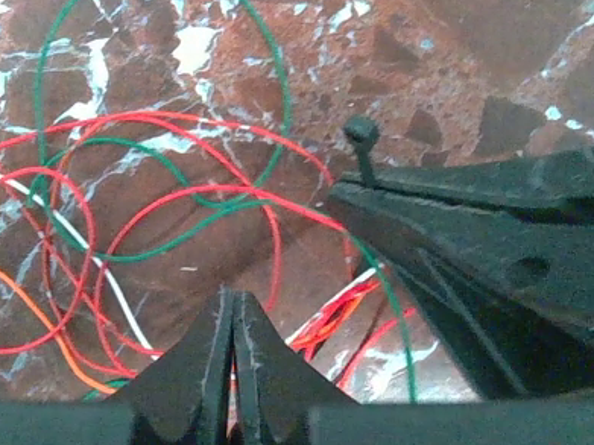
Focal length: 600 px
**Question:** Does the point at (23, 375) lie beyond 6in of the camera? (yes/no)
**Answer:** yes

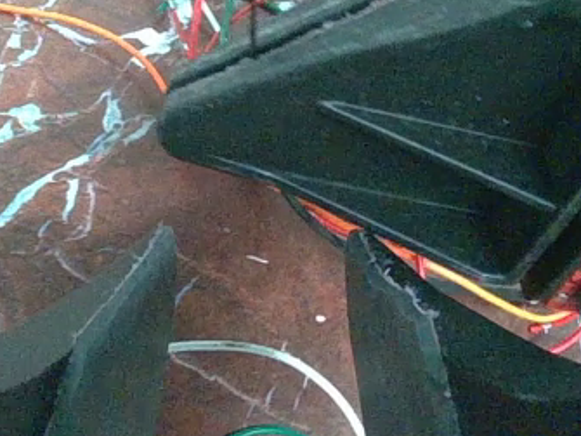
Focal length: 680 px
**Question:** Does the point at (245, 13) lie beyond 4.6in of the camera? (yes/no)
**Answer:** yes

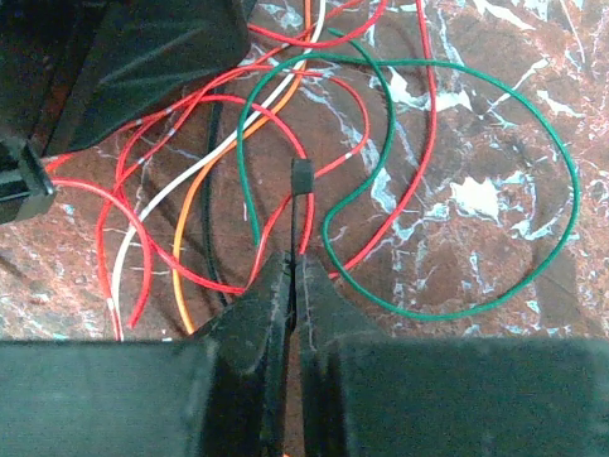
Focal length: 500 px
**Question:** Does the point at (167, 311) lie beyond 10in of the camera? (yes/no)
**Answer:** no

